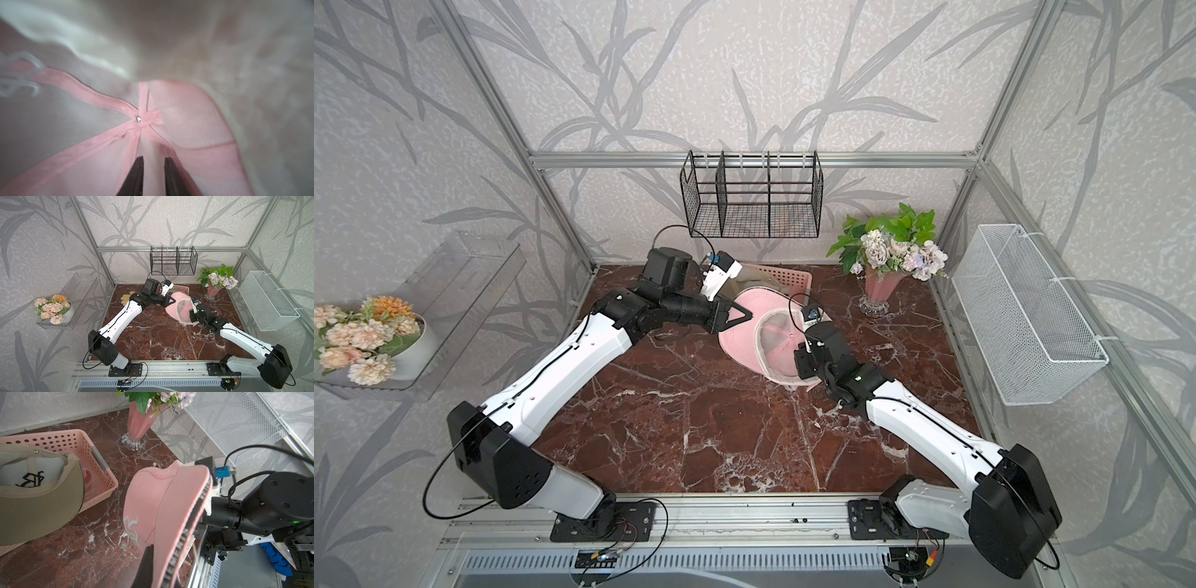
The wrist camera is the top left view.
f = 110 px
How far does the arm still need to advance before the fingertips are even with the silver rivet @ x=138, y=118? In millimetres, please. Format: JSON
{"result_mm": 44}
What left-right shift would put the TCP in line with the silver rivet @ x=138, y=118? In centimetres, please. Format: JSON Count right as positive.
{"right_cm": -1.9}
